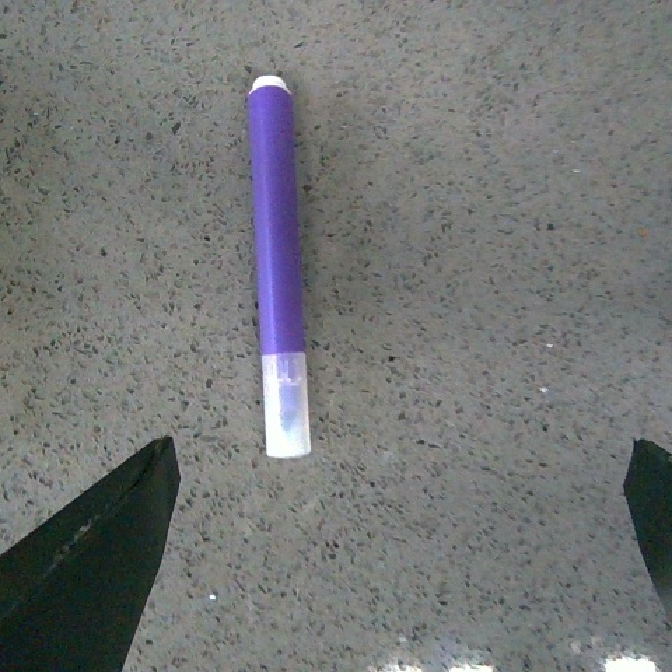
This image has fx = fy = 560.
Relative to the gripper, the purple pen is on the left.
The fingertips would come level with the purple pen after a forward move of 0.105 metres.
